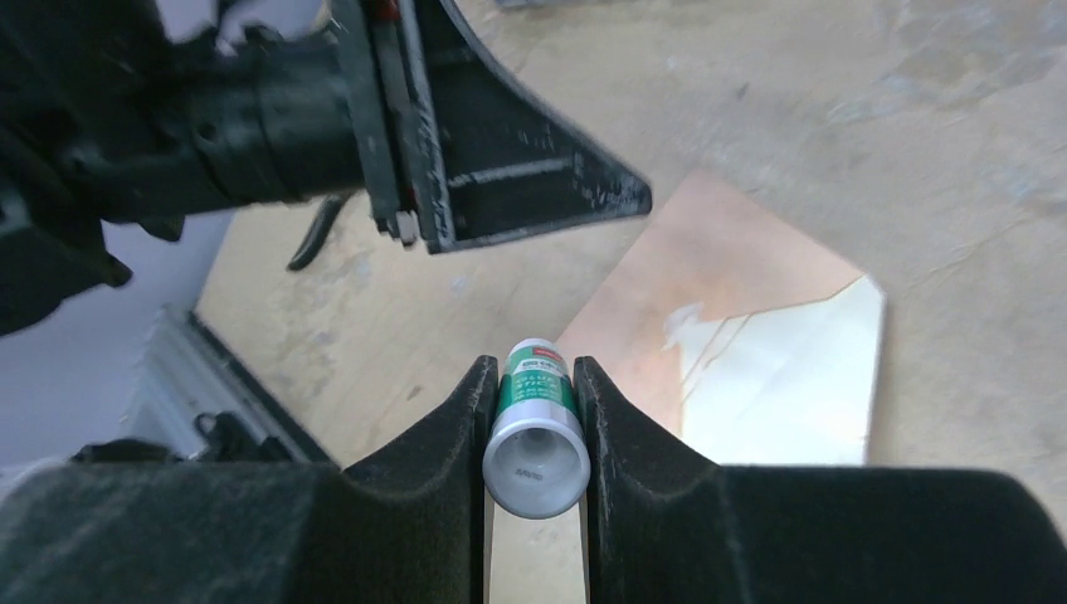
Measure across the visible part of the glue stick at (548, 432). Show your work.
Physical span ~ 1.8 cm
Endpoints: (496, 420), (583, 440)
Span in pixels = sqrt((583 - 496)**2 + (440 - 420)**2) = 89 px
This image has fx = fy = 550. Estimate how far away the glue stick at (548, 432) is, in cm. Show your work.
Distance from the camera = focal length * physical span / span in pixels = 550 * 1.8 / 89 = 11.1 cm
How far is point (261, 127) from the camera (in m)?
0.18
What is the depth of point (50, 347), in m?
0.57
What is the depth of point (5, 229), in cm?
16.6
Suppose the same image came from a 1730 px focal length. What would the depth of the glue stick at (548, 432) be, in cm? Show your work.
Distance from the camera = focal length * physical span / span in pixels = 1730 * 1.8 / 89 = 35.0 cm
